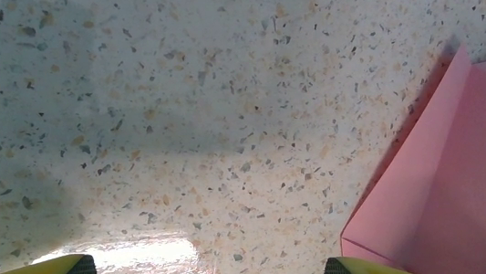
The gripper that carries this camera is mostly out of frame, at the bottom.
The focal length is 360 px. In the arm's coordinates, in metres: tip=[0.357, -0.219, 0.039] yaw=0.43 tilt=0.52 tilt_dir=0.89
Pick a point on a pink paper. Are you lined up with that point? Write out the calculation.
Pink paper: at (427, 219)
Going straight down, the gripper lands at: (172, 227)
Gap right in the picture ≈ 0.131 m
Gap up in the picture ≈ -0.025 m, after correcting for the viewing angle (in raw pixels, the point is above the landing spot)
Picture right, in the arm's axes = (cos(yaw), sin(yaw)) = (cos(0.43), sin(0.43)) = (0.909, 0.417)
Picture up, in the arm's axes = (-sin(yaw), cos(yaw)) = (-0.417, 0.909)
Move = gap right · picture right + gap up · picture up = 0.131 · (0.909, 0.417) + (-0.025) · (-0.417, 0.909) = (0.130, 0.032) m
New position = tip + move = (0.357, -0.219) + (0.130, 0.032) = (0.487, -0.187) m
Length of the move = √(0.130² + 0.032²) = 0.134 m
Lined up (within 0.02 m)? 0.134 ≥ 0.02, so no
